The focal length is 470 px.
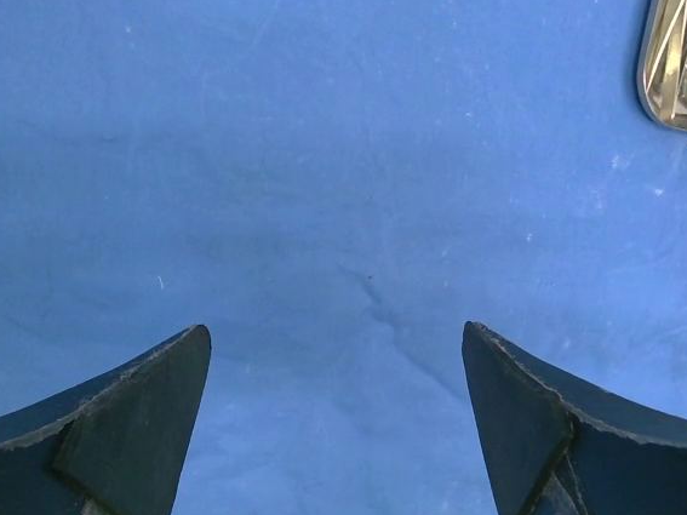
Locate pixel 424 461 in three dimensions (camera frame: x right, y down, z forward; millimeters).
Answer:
(52, 131, 303)

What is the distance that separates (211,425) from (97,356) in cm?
7.0

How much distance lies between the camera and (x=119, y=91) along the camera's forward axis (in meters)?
0.214

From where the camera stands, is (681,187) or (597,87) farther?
(681,187)

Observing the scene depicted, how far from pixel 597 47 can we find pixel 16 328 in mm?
344

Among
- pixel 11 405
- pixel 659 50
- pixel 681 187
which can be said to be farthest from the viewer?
pixel 681 187

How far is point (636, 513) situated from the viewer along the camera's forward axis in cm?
5.9

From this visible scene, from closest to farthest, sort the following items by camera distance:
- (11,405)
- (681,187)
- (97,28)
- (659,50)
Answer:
(97,28) < (11,405) < (659,50) < (681,187)

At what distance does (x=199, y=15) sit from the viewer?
0.705 feet

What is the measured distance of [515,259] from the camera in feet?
0.909

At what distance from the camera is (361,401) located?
28.1 cm

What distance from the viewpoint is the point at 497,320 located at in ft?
0.940

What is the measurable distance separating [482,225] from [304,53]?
0.134 metres

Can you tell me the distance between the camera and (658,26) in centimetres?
26.5

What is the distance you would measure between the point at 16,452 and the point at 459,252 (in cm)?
23.3

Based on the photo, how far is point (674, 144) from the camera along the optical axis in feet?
0.950

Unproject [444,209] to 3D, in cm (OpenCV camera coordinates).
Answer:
(5.6, -2.7, 26.0)

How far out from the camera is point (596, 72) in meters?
0.268

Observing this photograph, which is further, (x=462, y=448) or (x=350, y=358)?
(x=462, y=448)

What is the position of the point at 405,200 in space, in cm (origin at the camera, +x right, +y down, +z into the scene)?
(3.4, -3.1, 25.4)

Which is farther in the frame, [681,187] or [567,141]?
[681,187]

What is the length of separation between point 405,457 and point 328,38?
0.249 metres

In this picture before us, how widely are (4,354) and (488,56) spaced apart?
289 millimetres
